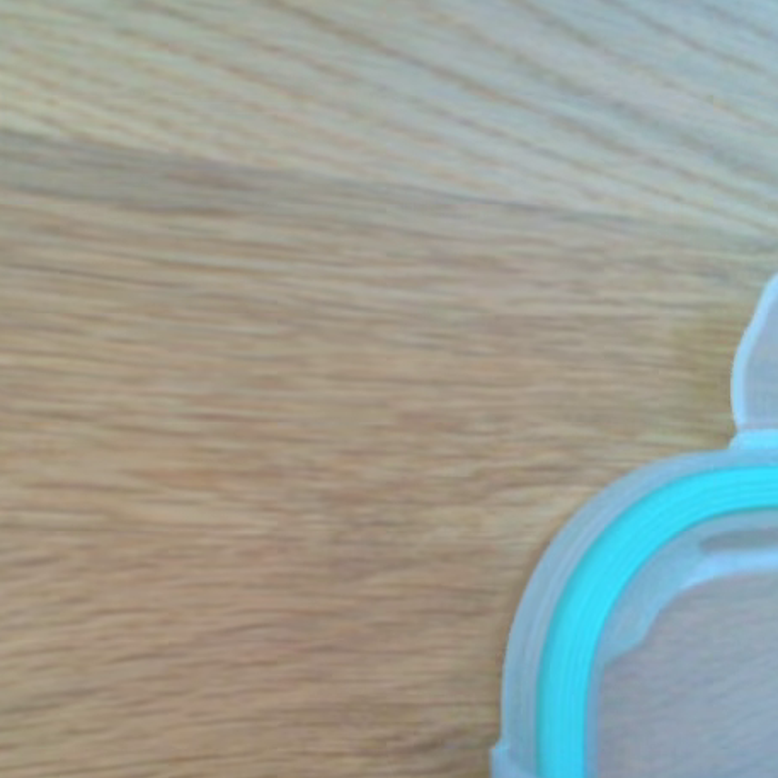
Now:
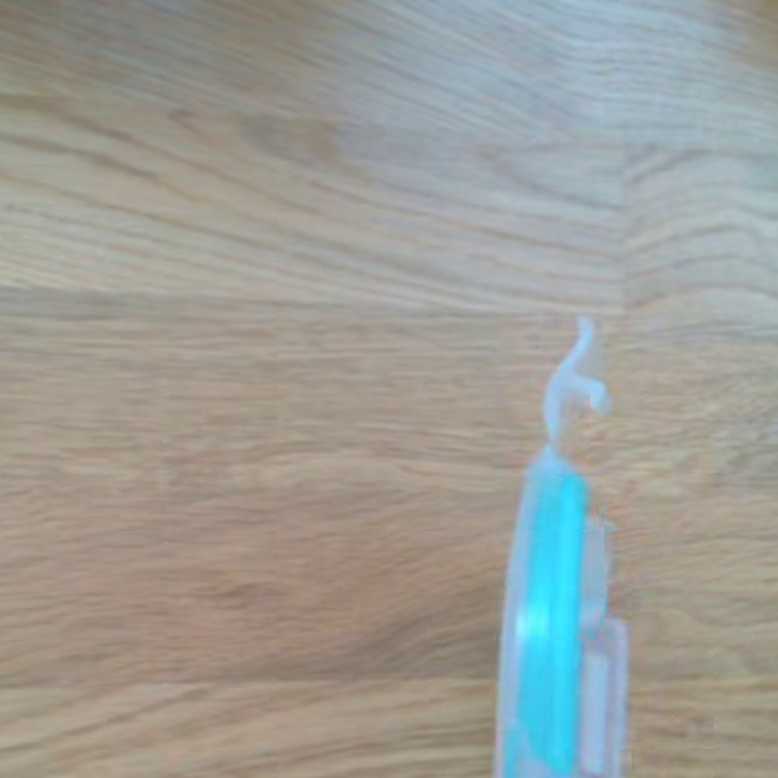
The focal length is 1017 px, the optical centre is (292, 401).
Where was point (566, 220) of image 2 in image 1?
out of view
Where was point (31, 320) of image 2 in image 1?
[75, 208]
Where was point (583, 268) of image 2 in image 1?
out of view
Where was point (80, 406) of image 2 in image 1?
[168, 387]
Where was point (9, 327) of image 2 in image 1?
[30, 219]
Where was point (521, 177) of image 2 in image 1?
out of view
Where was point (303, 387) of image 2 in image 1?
[558, 365]
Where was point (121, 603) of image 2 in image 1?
[235, 774]
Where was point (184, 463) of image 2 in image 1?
[354, 503]
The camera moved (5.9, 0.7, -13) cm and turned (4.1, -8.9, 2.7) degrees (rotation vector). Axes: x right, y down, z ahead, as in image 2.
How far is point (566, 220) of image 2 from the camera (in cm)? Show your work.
Same point in image 1: out of view, so can't triangulate
Estimated depth ≈ 29.3 cm
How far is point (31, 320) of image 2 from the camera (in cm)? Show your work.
Same point in image 1: (75, 208)
Lens distortion: small
With the camera's turn undone = (75, 208) rotated by (-4.1, 8.9, -2.7) degrees = (231, 292)
Shift in x = 231 − 31 = 200 px
Pixels from centre = 231 − 292 = -61 px
Depth = (focal length × move right − pixels from centre × move ahead) / shift = (1017 × 5.9 − (-61) × (-13)) / 200 = (6000.3 − 793) / 200 = 5207.3 / 200 = 26.0 cm
